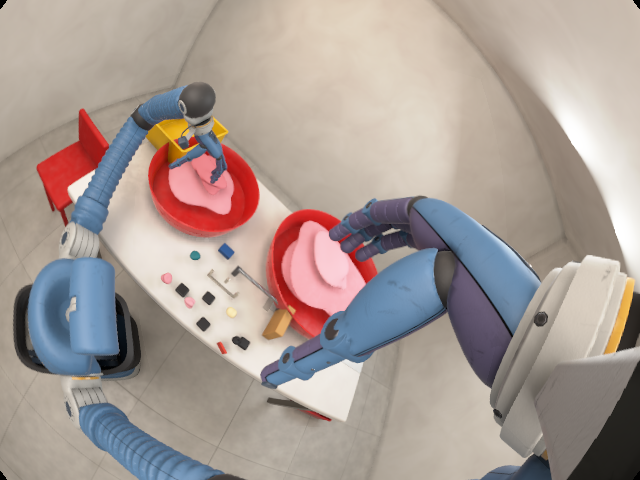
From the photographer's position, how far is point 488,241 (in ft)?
0.230

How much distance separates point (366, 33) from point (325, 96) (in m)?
0.698

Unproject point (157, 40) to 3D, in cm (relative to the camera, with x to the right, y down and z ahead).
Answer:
(-157.6, -193.5, 132.5)

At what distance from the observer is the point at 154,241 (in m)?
0.793

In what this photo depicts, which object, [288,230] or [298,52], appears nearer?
[288,230]

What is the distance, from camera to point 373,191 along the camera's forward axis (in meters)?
2.289

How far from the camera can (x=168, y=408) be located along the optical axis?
993mm

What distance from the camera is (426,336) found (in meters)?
2.540

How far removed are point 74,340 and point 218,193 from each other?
0.861 meters

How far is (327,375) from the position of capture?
104.0 centimetres

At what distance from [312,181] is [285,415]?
220.1 cm

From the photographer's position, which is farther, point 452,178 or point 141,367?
point 452,178

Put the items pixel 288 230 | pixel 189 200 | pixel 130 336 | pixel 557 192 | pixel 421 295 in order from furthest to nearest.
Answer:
pixel 557 192
pixel 288 230
pixel 189 200
pixel 130 336
pixel 421 295

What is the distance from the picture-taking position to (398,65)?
1501 millimetres

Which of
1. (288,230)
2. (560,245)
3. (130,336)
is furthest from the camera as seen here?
(560,245)

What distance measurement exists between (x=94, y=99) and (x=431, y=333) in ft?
14.628

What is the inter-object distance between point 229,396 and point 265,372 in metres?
1.634

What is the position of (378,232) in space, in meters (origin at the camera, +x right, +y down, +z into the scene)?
(0.052, -0.007, 0.207)

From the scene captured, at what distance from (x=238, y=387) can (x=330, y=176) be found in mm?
2051

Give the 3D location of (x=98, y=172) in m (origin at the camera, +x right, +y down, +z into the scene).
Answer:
(-0.722, -0.220, 0.513)

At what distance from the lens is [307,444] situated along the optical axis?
4.646ft

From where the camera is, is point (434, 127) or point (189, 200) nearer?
point (189, 200)

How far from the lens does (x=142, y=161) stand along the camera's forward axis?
873mm
